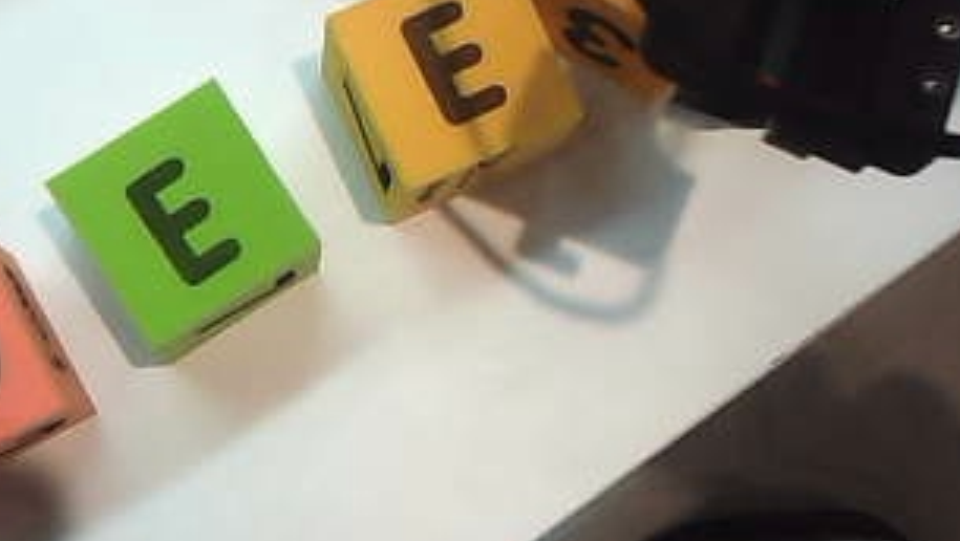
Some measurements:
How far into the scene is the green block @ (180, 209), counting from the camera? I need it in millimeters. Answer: I'd say 355 mm.
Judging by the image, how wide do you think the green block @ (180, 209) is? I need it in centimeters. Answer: I'd put it at 4.9 cm.
